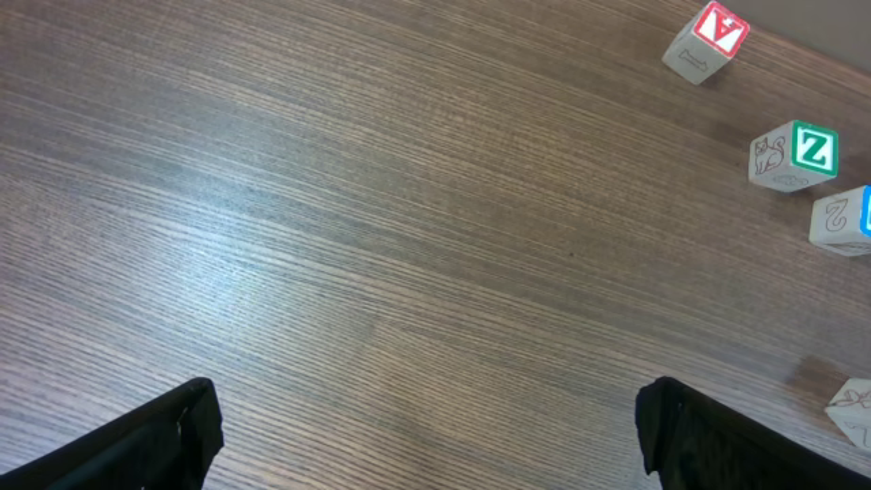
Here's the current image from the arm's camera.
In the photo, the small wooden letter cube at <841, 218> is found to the right of the gripper.
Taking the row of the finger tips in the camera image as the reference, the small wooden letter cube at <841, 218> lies above it.
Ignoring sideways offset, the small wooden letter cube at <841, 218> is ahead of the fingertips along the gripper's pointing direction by 17.2cm.
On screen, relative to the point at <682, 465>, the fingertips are higher.
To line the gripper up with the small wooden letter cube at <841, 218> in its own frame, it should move 24.3cm right and 2.8cm down.
